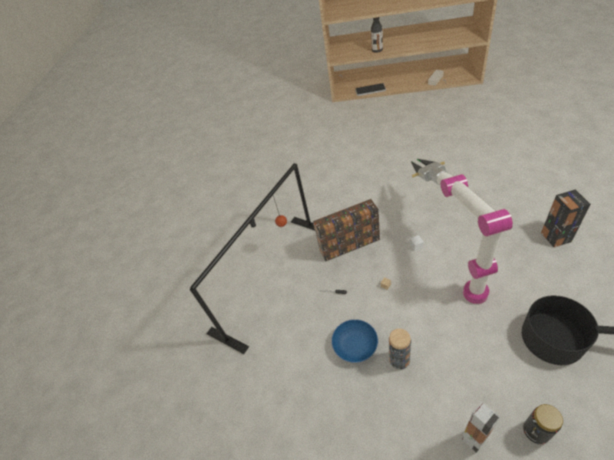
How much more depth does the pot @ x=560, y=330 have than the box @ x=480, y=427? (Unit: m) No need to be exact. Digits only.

0.3

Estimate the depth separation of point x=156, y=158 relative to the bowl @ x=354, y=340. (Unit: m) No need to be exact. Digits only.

0.8

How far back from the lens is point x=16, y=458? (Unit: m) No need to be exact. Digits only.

1.2

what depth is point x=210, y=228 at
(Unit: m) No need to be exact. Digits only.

1.7

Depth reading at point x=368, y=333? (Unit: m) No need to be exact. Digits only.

1.3

